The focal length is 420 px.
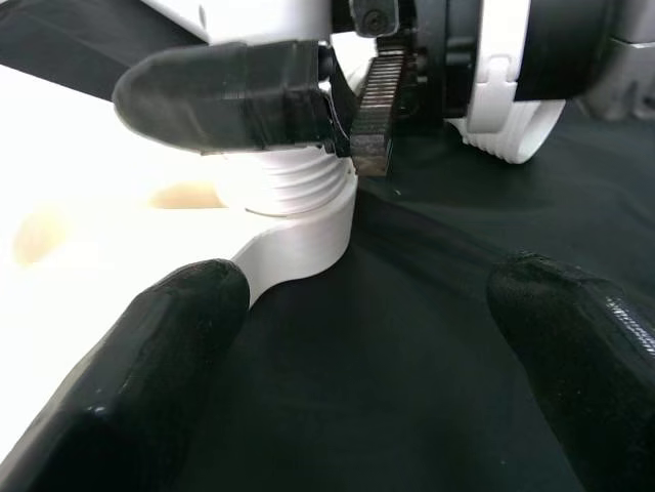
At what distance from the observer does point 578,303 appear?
0.068m

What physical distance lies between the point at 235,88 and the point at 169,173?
0.086 m

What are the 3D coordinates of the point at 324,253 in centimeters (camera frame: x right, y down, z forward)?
(-0.3, 0.3, 16.7)

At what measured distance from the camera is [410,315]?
16.3 centimetres

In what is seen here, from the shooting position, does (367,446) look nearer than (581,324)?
No

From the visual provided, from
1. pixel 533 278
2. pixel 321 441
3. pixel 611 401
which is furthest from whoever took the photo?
pixel 321 441

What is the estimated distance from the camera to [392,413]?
136 millimetres

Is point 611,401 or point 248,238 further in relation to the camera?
point 248,238

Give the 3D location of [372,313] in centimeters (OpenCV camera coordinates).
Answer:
(1.6, 2.6, 16.4)

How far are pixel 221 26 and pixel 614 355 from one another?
104 millimetres

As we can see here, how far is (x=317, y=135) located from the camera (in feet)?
0.312

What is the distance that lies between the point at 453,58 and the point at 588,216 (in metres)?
0.147

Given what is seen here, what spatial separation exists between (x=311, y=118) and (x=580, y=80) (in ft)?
0.208

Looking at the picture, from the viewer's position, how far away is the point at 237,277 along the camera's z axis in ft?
0.306

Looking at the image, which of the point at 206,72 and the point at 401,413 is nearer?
the point at 206,72

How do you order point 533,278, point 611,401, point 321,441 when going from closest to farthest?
1. point 611,401
2. point 533,278
3. point 321,441

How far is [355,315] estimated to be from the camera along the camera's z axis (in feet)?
0.535

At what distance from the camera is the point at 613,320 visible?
0.064 m

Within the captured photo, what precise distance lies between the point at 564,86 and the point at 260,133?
0.072 m

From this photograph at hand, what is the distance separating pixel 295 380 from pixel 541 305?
0.089 meters

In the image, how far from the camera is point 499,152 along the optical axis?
21.9 centimetres

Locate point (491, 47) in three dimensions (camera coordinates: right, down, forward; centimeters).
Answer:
(3.4, -4.2, 8.8)

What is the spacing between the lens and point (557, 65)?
0.307 feet
